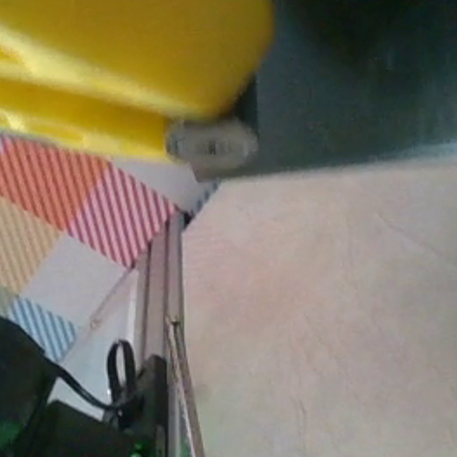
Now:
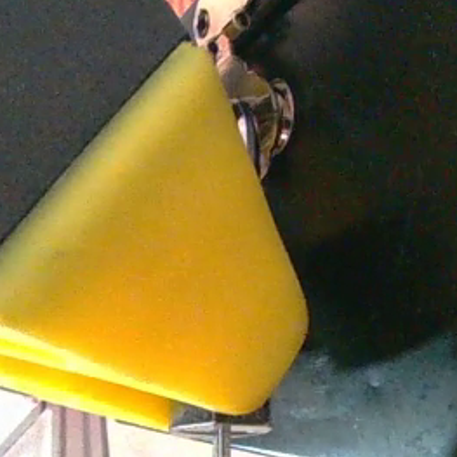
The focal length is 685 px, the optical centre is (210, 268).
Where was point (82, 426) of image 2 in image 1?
[163, 277]
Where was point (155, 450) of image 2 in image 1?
[223, 282]
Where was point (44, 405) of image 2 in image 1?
[133, 267]
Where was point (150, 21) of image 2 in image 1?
out of view
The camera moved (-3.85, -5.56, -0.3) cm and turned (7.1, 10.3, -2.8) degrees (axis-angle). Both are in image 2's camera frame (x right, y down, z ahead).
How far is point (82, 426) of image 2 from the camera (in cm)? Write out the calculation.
In image 1: (163, 277)
Lens distortion: small
With the camera's turn undone = (163, 277) rotated by (-7.1, -10.3, 2.8) degrees = (33, 359)
Disparity in y = 359 - 426 = -67 px
Pixels from centre = 359 - 268 = 91 px
Depth = (focal length × move down - pixels from centre × move ahead) / disparity = (685 × (-5.56) - 91 × (-0.3)) / (-67) = (-3808.6 - (-27.3)) / (-67) = -3781.3 / (-67) = 56.4 cm
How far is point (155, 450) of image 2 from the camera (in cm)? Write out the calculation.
In image 1: (223, 282)
Lens distortion: small
With the camera's turn undone = (223, 282) rotated by (-7.1, -10.3, 2.8) degrees = (95, 366)
Disparity in y = 366 - 450 = -84 px
Pixels from centre = 366 - 268 = 98 px
Depth = (focal length × move down - pixels from centre × move ahead) / disparity = (685 × (-5.56) - 98 × (-0.3)) / (-84) = (-3808.6 - (-29.4)) / (-84) = -3779.2 / (-84) = 45.0 cm
